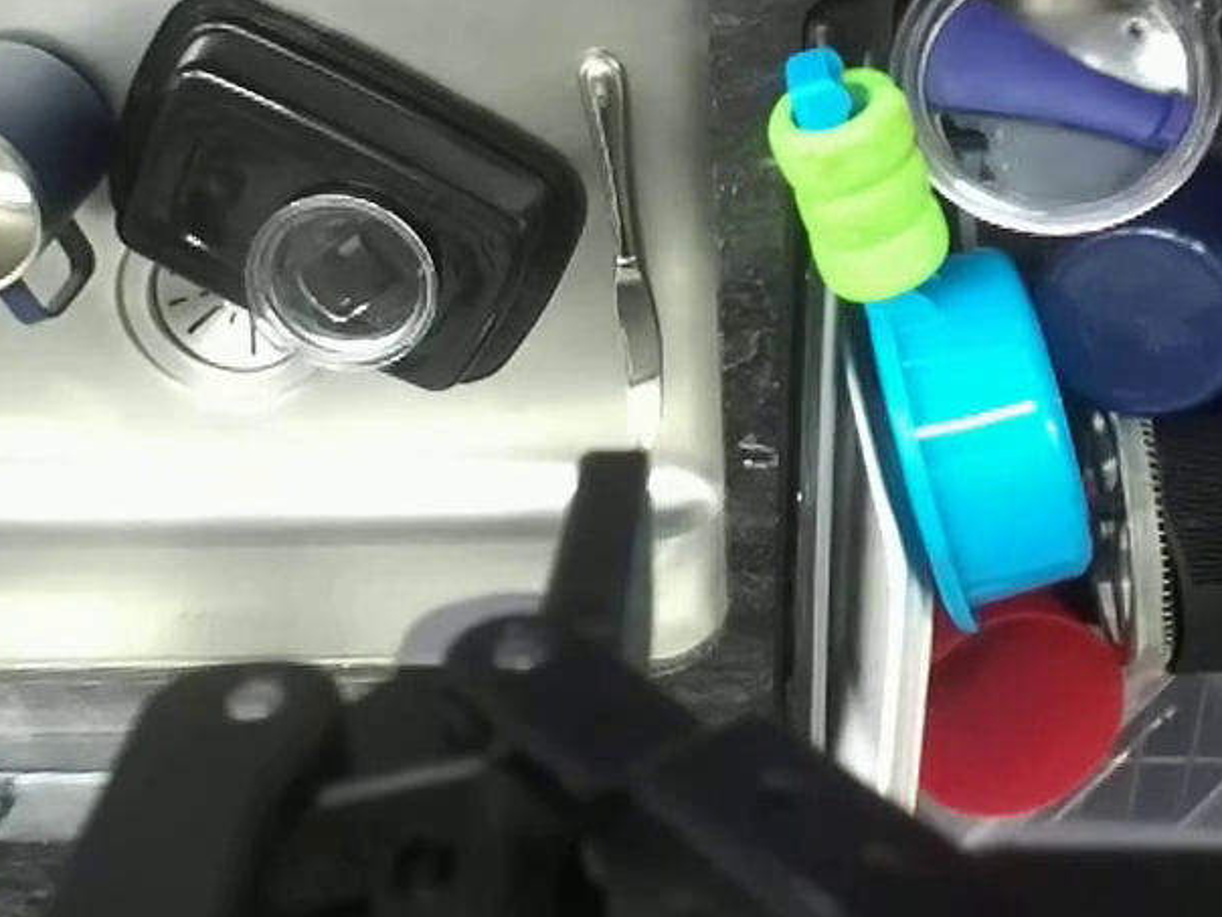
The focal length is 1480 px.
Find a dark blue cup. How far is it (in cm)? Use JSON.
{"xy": [1142, 308], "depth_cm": 41.5}
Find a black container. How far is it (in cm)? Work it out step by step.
Position in the image: (367, 181)
Edges: (130, 96), (554, 289)
Size in pixels = sqrt((554 - 130)^2 + (289 - 96)^2) = 466 px
Actual size: about 21.5 cm
Distance from the camera = focal length * actual size / size in pixels = 1480 * 21.5 / 466 = 68.3 cm
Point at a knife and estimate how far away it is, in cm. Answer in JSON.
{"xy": [628, 239], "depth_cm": 75.7}
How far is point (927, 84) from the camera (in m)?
0.405
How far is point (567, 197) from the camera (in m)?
0.736
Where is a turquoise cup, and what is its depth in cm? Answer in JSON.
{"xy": [992, 442], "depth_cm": 40.0}
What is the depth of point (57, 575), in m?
0.811
